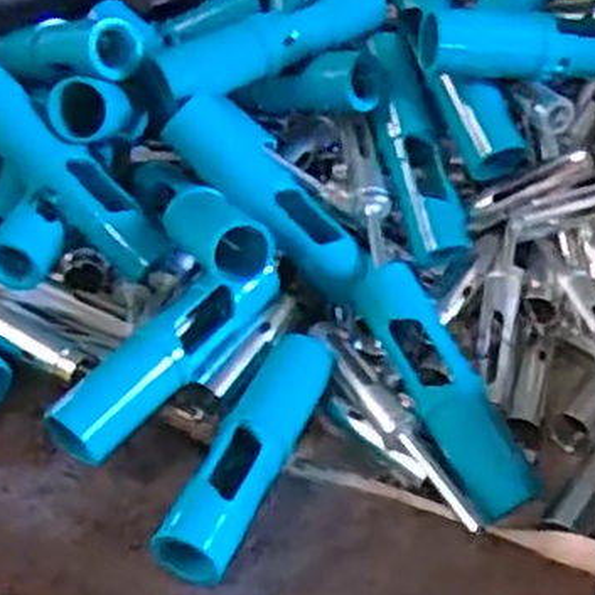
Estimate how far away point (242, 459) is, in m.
0.389
